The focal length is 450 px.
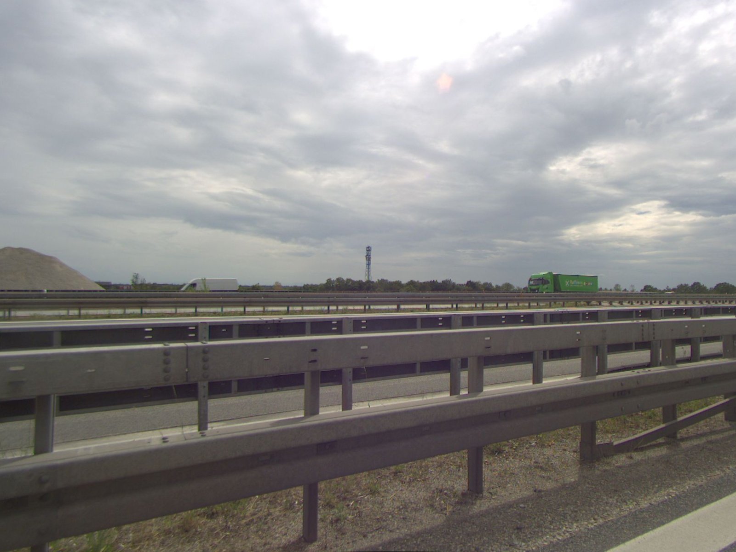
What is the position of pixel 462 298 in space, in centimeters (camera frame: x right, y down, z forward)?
(553, 128, 2601)

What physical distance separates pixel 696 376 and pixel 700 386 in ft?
0.33

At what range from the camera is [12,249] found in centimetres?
6975

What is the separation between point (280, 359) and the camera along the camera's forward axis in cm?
879

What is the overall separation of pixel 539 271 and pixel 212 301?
54.1 metres

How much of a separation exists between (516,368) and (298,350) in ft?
14.6

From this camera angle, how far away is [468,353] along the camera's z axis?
315 cm

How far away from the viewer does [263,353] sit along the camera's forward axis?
923 cm

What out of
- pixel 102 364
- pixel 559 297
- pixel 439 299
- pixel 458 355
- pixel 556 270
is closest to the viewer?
pixel 458 355

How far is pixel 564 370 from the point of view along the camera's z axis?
304 inches

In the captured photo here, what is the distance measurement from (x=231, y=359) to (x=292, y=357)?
3.68ft

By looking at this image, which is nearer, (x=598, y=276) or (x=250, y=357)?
(x=250, y=357)

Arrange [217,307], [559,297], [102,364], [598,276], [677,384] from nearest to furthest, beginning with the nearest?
[677,384]
[102,364]
[217,307]
[559,297]
[598,276]

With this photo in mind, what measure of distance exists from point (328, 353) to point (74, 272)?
76415 mm

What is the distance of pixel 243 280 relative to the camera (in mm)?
46702

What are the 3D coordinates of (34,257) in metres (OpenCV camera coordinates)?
(-48.95, -2.54, 69.66)

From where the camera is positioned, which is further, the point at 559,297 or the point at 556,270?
the point at 556,270

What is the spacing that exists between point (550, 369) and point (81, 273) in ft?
264

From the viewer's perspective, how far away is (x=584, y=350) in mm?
3959

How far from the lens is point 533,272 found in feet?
212

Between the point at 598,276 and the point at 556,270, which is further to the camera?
the point at 598,276

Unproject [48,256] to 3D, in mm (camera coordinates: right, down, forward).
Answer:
(-47986, -2782, 71273)

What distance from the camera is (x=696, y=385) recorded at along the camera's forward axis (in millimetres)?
4185
